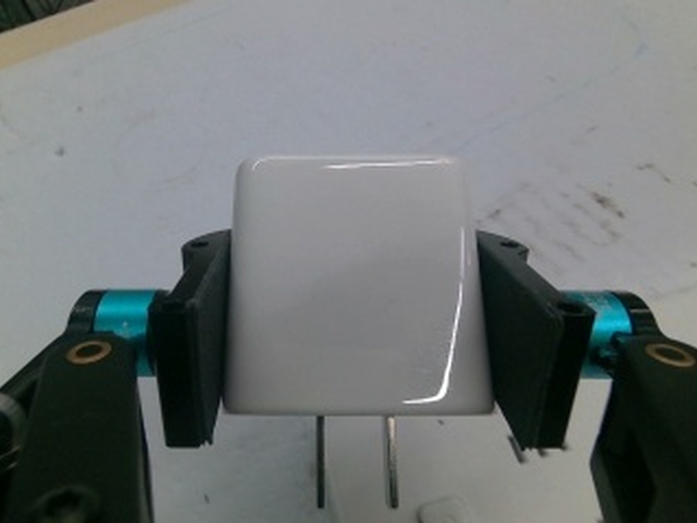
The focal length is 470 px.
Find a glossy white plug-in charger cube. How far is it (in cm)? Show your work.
Position in the image: (356, 310)
Opposite edges: (358, 160), (358, 412)
Apparent size = 412 - 160 = 252 px
True size ≈ 4.2 cm
Distance = focal length × true size / apparent size = 470 × 4.2 / 252 = 7.8 cm
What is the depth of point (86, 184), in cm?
23.5
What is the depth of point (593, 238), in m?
0.20
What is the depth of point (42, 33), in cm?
30.9
